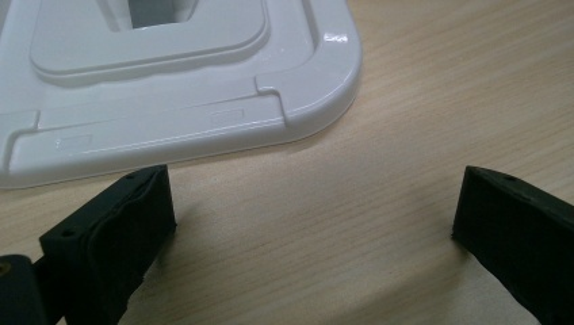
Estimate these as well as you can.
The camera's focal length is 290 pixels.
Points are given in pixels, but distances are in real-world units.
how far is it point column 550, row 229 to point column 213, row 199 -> approx 9.1 centimeters
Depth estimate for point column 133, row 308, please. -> Its depth is about 9.0 centimeters.
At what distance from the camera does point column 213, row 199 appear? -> It's roughly 10.4 centimeters from the lens.
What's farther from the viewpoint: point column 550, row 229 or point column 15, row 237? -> Point column 15, row 237, it's more distant.
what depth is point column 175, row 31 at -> That's 12.3 centimeters.
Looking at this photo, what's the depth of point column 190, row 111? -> The camera is 10.8 centimeters from point column 190, row 111.
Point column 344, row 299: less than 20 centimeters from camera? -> Yes.
